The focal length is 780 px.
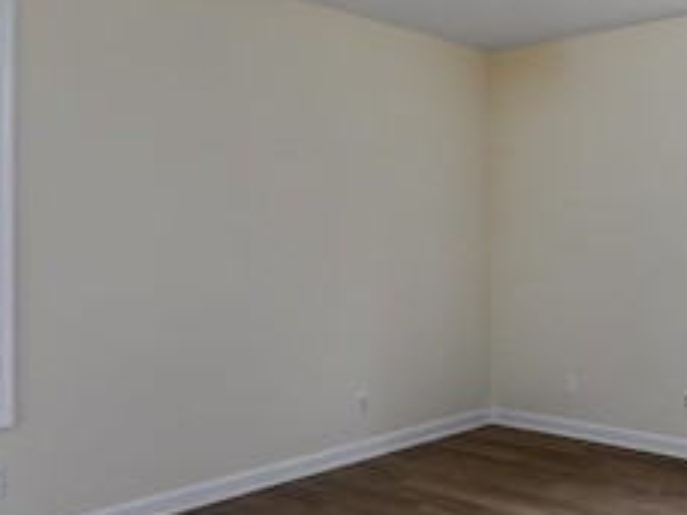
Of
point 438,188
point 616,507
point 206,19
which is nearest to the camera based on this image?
point 616,507

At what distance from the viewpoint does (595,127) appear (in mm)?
4843

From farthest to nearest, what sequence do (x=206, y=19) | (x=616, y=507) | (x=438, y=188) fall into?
(x=438, y=188)
(x=206, y=19)
(x=616, y=507)

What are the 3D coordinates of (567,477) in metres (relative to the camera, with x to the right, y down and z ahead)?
(1.25, 1.23, 4.22)

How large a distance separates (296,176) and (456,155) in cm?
127

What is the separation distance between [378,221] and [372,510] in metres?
1.78

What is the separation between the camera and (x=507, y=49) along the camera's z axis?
5422 mm

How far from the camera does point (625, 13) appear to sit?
4359 millimetres

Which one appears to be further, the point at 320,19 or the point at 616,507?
the point at 320,19

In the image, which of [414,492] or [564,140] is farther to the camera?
[564,140]

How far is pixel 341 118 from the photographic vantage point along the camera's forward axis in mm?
4846

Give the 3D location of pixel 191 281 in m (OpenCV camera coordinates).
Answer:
(-0.68, 0.12, 4.34)

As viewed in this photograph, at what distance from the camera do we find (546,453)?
15.5ft

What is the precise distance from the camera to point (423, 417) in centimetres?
524

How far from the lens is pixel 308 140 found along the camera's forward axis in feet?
15.5

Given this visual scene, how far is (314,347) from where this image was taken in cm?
476

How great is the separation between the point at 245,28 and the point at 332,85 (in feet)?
1.93

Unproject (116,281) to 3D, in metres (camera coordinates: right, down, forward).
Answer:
(-0.96, 0.11, 4.13)

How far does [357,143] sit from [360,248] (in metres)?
0.64

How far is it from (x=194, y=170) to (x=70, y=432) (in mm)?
1324

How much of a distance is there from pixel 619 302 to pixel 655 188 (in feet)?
2.53

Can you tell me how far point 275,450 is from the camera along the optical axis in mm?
4599

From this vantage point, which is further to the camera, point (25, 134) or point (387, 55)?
point (387, 55)
